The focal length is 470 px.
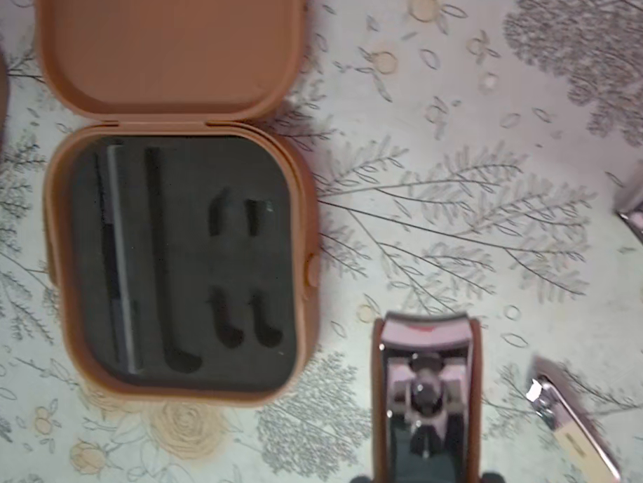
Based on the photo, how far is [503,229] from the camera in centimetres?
18.2

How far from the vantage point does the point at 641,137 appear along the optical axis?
0.160m

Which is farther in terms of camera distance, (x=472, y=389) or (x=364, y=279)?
(x=364, y=279)

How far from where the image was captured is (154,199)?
21.6cm

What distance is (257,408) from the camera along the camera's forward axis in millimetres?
230

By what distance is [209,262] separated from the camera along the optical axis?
21.2 centimetres

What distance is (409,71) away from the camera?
0.605 feet

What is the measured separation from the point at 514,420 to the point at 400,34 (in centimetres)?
15.7

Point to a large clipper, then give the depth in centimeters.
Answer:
[424,380], 7.8 centimeters

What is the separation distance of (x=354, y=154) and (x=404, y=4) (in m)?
0.057

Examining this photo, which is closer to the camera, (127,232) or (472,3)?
(472,3)

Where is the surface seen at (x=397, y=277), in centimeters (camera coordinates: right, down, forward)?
(3.4, 1.4, 19.9)

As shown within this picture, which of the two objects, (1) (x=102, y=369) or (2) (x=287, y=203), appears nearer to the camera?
(2) (x=287, y=203)

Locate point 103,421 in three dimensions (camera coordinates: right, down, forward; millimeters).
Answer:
(-101, 81, 257)

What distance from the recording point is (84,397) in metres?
0.259

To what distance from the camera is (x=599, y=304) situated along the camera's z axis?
174mm

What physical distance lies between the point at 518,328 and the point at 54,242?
0.643ft

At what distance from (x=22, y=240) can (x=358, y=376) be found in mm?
168
